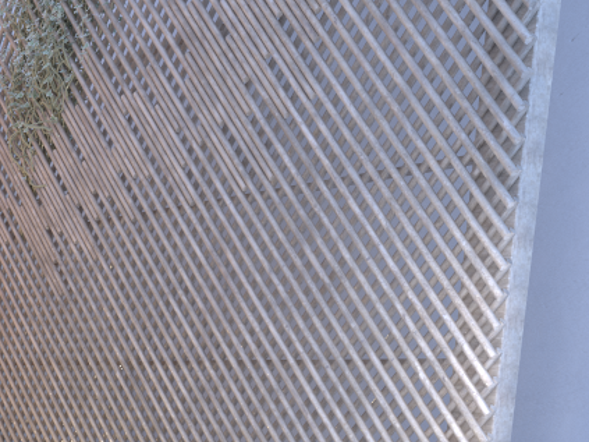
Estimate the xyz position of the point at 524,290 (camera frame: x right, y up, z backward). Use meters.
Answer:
(0.95, -0.29, -5.26)

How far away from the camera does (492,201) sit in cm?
528

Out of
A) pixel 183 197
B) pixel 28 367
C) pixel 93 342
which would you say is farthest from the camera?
pixel 28 367

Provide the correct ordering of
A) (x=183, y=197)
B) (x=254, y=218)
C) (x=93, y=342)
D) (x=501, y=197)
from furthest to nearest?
(x=93, y=342) > (x=183, y=197) > (x=254, y=218) > (x=501, y=197)

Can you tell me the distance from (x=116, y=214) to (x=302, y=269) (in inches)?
67.0

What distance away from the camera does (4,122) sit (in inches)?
322

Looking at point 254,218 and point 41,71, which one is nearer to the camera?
point 254,218

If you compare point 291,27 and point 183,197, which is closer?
point 291,27

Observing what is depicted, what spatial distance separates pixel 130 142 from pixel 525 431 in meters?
2.69

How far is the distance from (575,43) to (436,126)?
1.18m

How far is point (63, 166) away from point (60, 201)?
0.19 metres

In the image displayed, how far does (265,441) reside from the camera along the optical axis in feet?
19.8

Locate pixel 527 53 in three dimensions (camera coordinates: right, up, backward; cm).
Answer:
(87, 55, -530)

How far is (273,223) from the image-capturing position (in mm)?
6155

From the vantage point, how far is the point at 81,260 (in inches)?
292

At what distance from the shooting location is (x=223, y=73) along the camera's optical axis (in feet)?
21.5

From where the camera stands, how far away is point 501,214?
5.23 metres

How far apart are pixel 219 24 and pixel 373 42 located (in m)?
1.18

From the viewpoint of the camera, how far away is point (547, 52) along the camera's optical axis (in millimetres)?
5343

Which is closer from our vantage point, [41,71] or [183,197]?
[183,197]

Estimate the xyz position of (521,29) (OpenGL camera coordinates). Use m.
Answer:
(0.83, 0.62, -5.23)

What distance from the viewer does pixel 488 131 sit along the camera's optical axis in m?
5.28

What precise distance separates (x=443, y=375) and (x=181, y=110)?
2276mm
